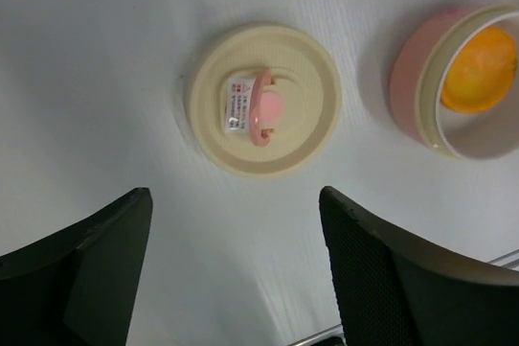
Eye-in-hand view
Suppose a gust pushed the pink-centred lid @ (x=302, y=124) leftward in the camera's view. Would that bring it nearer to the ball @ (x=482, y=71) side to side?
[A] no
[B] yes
[A] no
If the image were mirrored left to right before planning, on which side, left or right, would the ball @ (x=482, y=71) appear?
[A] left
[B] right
[A] left
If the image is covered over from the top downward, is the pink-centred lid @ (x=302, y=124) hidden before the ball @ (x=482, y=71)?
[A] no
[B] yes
[A] no
